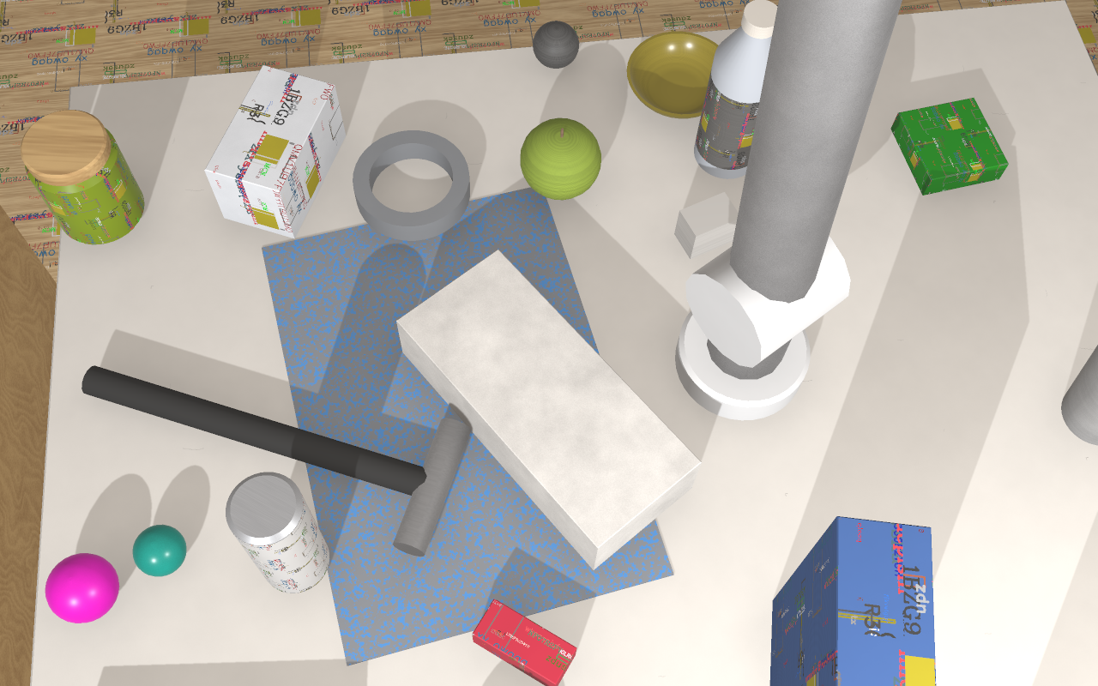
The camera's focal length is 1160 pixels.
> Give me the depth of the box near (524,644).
The depth is 86.6 cm.
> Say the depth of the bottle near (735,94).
About 98.9 cm.
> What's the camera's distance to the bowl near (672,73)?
About 114.5 cm.
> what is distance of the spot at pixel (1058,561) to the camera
The spot at pixel (1058,561) sits about 93.5 cm away.
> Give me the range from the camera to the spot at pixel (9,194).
About 189.2 cm from the camera.
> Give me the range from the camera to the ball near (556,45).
I'd estimate 111.2 cm.
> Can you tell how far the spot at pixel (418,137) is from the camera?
The camera is 107.7 cm from the spot at pixel (418,137).
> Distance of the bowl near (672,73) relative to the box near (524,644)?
~58.1 cm
